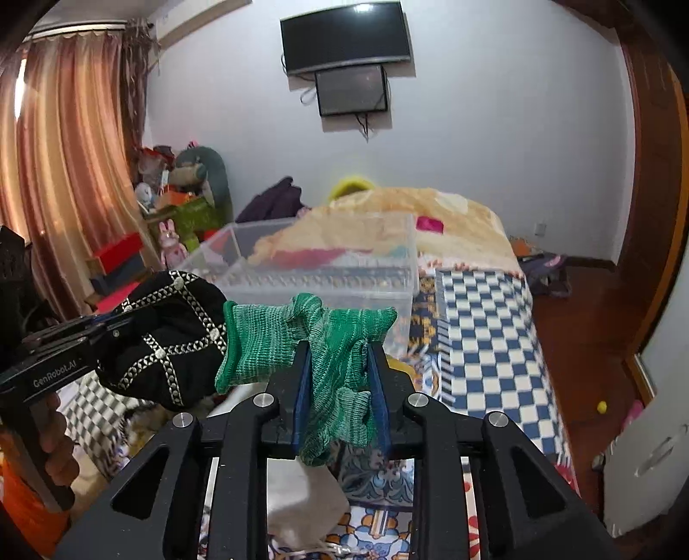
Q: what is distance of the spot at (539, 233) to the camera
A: 1392 millimeters
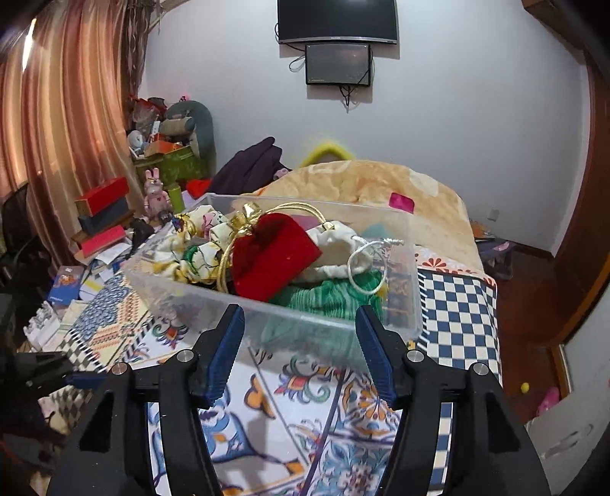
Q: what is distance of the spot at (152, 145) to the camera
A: 1236 millimeters
